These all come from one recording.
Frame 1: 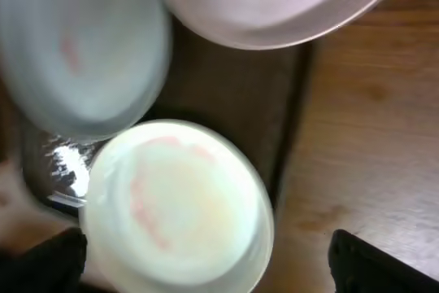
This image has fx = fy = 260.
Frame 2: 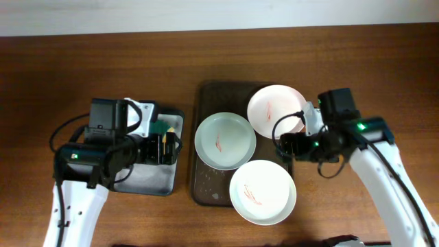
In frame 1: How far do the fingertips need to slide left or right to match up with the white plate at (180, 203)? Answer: Just about 1.0 inches left.
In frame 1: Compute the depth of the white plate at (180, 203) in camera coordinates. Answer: Approximately 10.3 inches.
